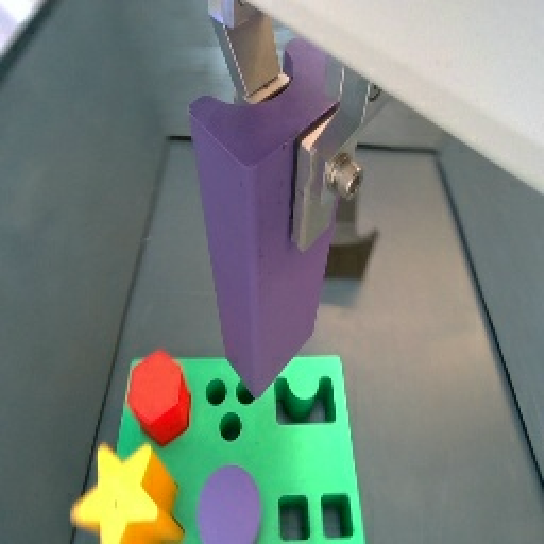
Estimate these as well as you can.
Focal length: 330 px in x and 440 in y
From the viewpoint, the surface at column 498, row 402 is farther than the surface at column 30, row 396 by approximately 0.08 meters.
Between the surface at column 324, row 145 and the surface at column 447, row 404, the greater distance from the camera belongs to the surface at column 447, row 404.
The photo places the surface at column 532, row 349 at a depth of 0.41 meters.
From the lens, the surface at column 440, row 277 is about 0.49 meters away.
The surface at column 130, row 226 has a depth from the camera of 0.48 meters.
The surface at column 324, row 145 lies at a distance from the surface at column 447, row 404 of about 0.38 meters.
